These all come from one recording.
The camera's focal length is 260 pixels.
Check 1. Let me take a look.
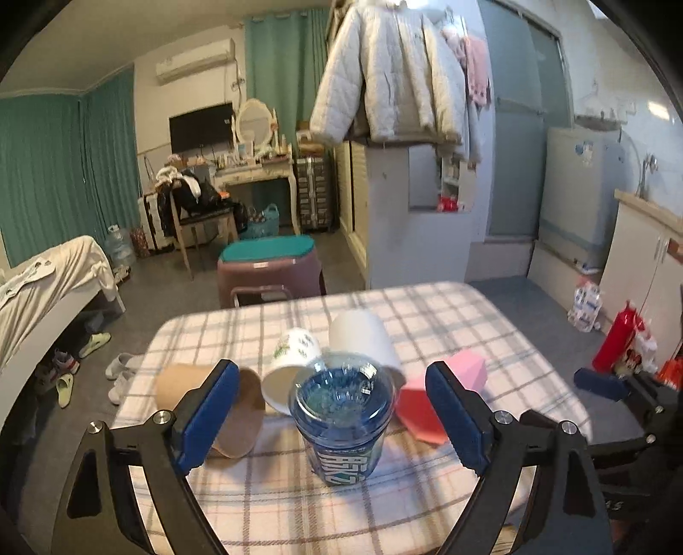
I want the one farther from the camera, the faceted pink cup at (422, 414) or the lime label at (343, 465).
The faceted pink cup
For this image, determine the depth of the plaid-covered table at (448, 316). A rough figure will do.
39 centimeters
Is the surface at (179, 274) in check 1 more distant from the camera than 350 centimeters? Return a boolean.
False
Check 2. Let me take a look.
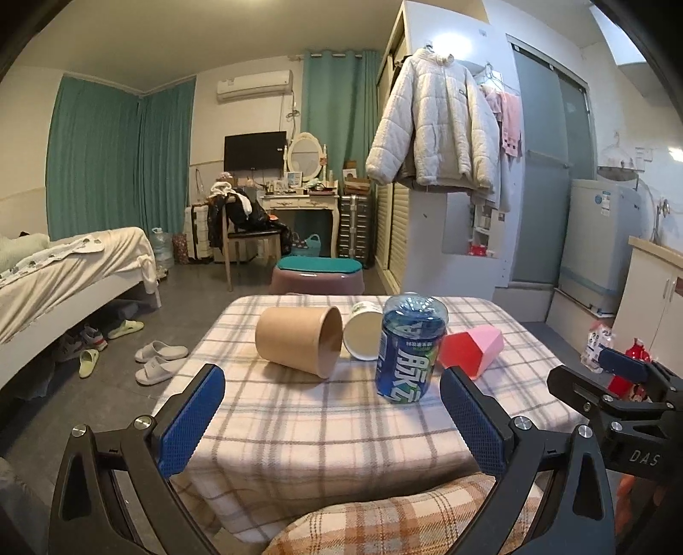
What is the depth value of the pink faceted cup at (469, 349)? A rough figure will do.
28 centimeters
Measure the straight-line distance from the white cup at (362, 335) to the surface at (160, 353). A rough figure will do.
114 centimeters
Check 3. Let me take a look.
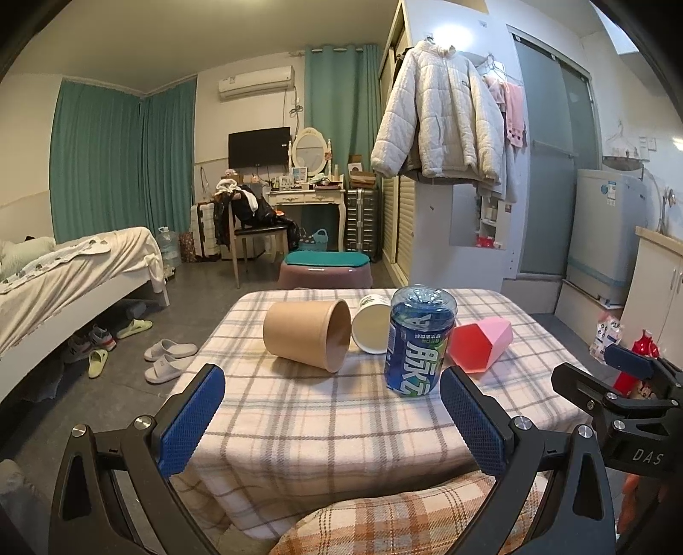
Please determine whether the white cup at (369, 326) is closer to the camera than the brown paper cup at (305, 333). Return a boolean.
False
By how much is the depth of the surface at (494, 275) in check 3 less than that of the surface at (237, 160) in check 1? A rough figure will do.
81 centimeters
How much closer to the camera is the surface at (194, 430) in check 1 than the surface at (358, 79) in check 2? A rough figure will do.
212 centimeters
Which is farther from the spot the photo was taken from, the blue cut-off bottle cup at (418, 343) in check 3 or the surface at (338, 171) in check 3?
The surface at (338, 171) in check 3
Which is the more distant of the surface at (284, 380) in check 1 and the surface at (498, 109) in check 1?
The surface at (498, 109) in check 1
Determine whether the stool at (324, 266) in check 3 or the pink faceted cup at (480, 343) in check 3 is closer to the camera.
The pink faceted cup
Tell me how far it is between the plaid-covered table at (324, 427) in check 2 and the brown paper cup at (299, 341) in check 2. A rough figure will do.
10 centimeters
